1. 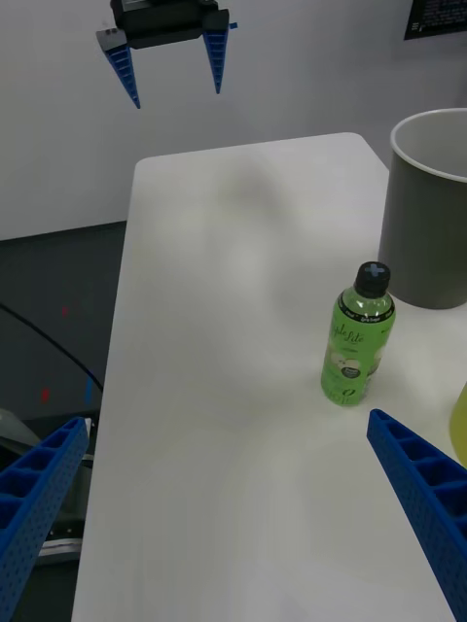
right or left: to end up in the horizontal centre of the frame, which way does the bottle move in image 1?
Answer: left
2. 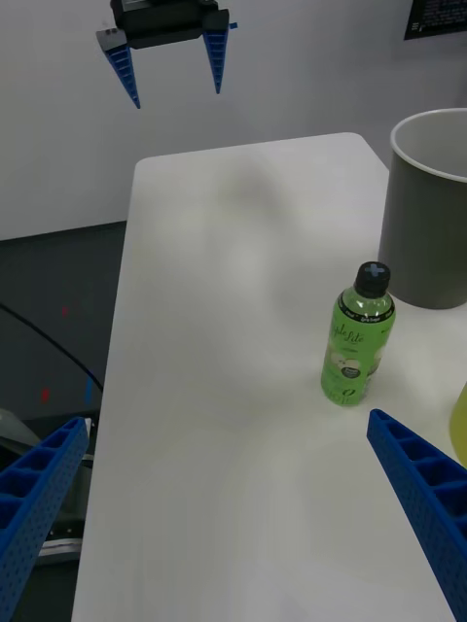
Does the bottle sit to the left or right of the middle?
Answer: right
